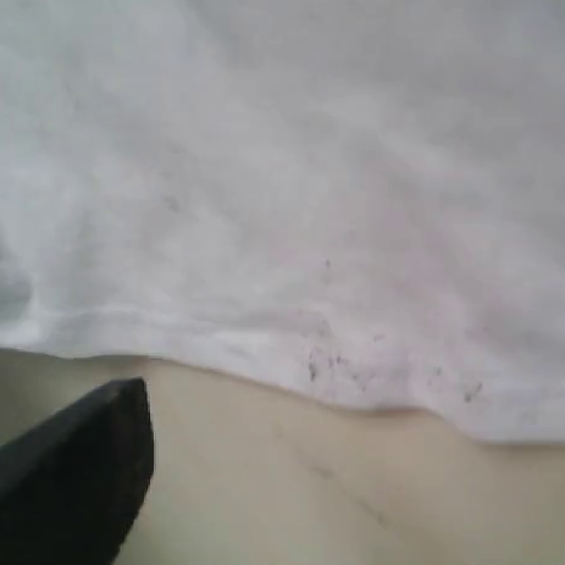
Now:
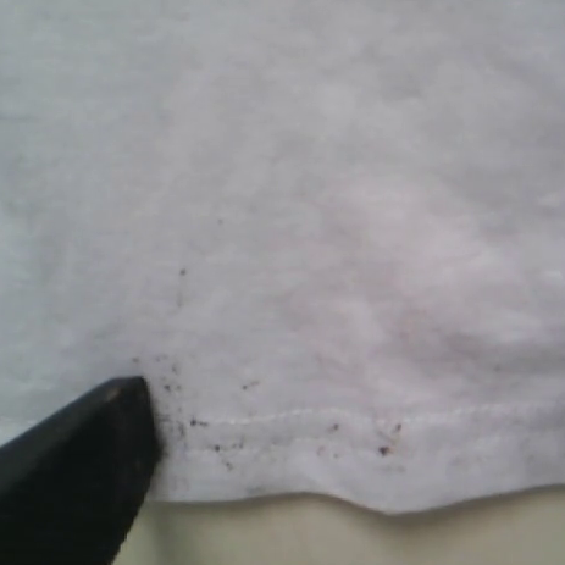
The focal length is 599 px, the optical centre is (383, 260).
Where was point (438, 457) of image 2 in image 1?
[509, 408]
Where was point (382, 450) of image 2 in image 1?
[467, 399]
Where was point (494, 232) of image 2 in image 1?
[553, 263]
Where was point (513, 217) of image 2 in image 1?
out of view
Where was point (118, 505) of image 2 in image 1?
on the gripper
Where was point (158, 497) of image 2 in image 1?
[322, 398]
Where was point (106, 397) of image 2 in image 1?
on the gripper
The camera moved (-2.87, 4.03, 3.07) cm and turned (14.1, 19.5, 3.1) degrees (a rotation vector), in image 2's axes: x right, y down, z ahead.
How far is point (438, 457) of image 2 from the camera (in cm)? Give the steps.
Same point in image 1: (509, 408)
Lens distortion: small
Corrected for the turn = (509, 408) rotated by (-14.1, -19.5, -3.1) degrees = (317, 573)
Shift in x = 317 - 438 = -121 px
Pixels from centre = 317 - 383 = -66 px
Depth = (focal length * move right - pixels from centre * move ahead) / shift = (599 * (-2.87) - (-66) * 3.07) / (-121) = (-1719.13 - (-202.62)) / (-121) = -1516.51 / (-121) = 12.5 cm
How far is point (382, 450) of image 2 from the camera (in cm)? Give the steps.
Same point in image 1: (467, 399)
Lens distortion: small
Corrected for the turn = (467, 399) rotated by (-14.1, -19.5, -3.1) degrees = (271, 571)
Shift in y = 571 - 450 = 121 px
Pixels from centre = 571 - 260 = 311 px
Depth = (focal length * move down - pixels from centre * move ahead) / shift = (599 * 4.03 - 311 * 3.07) / 121 = (2413.97 - 954.77) / 121 = 1459.2 / 121 = 12.1 cm
